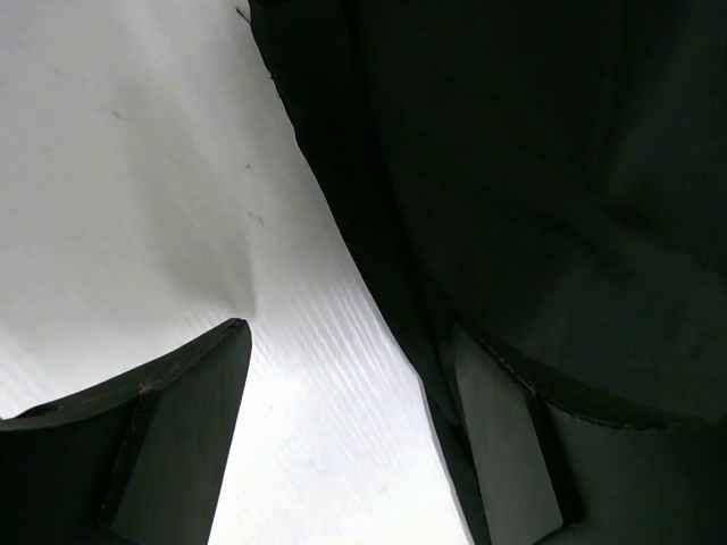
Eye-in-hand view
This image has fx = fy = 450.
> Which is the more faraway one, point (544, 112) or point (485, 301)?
Of the two, point (544, 112) and point (485, 301), the farther is point (485, 301).
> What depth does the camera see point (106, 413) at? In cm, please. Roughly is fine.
The camera depth at point (106, 413) is 7 cm.
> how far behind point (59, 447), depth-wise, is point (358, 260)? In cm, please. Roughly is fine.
Point (358, 260) is farther from the camera than point (59, 447) by 9 cm.
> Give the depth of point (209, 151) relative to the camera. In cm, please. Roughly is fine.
From the look of it, point (209, 151) is 13 cm from the camera.
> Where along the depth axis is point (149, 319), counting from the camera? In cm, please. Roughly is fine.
The range from the camera to point (149, 319) is 15 cm.
